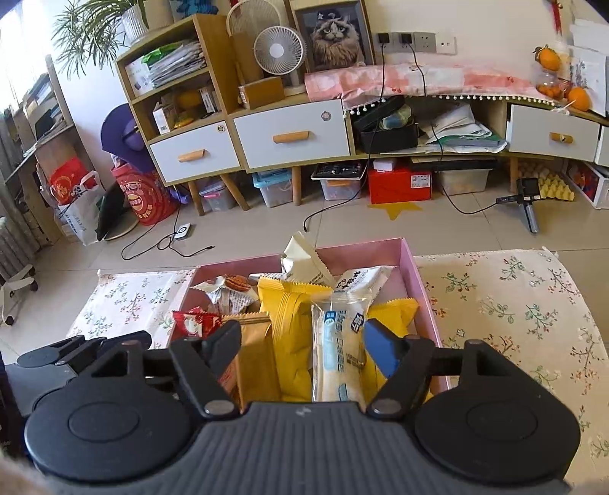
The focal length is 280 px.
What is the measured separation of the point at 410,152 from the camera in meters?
0.811

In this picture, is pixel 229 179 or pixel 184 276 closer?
pixel 184 276

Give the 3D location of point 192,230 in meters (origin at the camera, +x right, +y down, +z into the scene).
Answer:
(-0.457, -0.117, 1.116)

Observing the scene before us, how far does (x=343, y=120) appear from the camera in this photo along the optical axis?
31.20 inches

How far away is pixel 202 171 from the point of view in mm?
1000

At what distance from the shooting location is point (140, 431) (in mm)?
42

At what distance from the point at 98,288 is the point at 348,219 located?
2.549ft

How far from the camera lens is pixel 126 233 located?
4.186 ft

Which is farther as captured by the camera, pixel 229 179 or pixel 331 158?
pixel 229 179

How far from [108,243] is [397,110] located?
1478 mm

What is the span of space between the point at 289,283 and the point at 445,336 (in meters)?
0.161

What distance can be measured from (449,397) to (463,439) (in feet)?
0.047

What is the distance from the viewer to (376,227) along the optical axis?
891 millimetres

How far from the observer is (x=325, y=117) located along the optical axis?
793 mm

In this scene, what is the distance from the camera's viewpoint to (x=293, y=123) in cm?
82.5

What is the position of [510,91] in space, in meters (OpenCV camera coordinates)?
(0.660, -0.530, 0.592)

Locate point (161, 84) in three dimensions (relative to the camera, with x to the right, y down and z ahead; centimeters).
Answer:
(-48.8, -60.7, 76.1)

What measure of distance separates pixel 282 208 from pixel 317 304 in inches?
34.97

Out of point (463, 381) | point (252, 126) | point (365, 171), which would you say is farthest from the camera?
point (365, 171)

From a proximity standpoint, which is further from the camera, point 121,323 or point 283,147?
point 283,147

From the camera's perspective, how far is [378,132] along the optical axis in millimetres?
785

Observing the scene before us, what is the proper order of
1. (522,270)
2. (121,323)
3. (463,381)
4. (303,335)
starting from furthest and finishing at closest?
(121,323)
(522,270)
(303,335)
(463,381)

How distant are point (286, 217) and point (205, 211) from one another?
0.402m
